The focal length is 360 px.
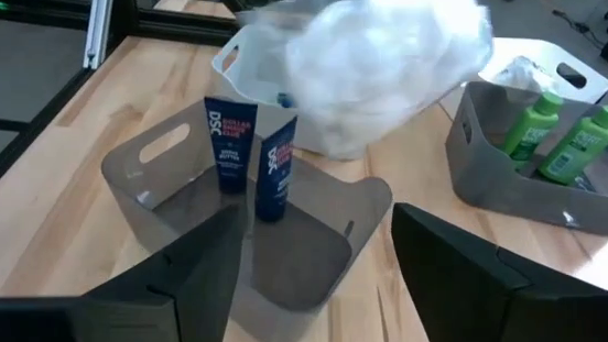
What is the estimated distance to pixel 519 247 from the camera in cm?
36.5

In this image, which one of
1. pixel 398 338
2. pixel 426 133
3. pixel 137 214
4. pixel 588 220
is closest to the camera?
pixel 137 214

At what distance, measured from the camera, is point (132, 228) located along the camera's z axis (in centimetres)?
29.1

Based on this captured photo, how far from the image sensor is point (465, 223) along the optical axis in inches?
14.90

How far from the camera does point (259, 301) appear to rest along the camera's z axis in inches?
8.24

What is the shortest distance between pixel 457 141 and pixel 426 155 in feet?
0.138

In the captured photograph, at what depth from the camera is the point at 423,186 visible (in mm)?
409

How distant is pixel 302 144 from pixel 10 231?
286 mm

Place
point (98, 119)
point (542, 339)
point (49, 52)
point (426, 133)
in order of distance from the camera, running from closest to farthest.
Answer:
point (542, 339) < point (98, 119) < point (426, 133) < point (49, 52)

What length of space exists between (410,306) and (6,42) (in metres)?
2.651

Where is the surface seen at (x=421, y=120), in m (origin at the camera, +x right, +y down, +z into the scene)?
(0.163, -0.071, 0.504)

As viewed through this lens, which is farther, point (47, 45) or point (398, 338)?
point (47, 45)

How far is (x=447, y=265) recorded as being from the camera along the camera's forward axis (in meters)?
0.082

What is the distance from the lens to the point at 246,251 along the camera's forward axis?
0.315 metres

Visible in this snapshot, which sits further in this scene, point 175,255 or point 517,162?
point 517,162

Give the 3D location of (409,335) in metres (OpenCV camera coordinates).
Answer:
(0.082, 0.129, 0.286)

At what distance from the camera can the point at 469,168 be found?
14.93 inches

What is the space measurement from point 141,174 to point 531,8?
14.765 feet

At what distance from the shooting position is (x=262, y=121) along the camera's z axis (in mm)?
396

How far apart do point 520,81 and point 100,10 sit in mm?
563

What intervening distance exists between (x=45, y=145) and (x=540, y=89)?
54.6cm

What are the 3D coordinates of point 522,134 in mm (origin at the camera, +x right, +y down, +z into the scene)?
(244, -41, 407)

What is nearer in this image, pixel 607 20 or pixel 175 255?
pixel 175 255
